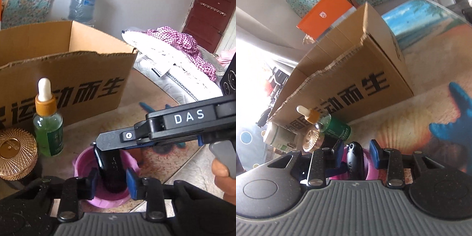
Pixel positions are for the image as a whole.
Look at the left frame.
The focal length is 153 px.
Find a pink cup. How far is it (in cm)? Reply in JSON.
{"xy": [107, 200], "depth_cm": 13.3}
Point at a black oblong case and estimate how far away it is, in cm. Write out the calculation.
Pixel: (112, 170)
Edges: (106, 150), (118, 192)
Span in the image = sqrt((118 - 106)^2 + (192 - 150)^2) = 44 px
Physical span: about 4.7 cm
Depth = focal length * physical span / span in the image = 153 * 4.7 / 44 = 16.3 cm
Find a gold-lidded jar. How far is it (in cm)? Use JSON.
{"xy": [12, 153], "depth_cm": 12.6}
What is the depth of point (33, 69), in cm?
12.0
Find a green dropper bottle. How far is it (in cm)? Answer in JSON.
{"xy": [48, 127], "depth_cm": 14.6}
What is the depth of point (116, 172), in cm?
15.2
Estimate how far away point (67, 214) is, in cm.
6.0
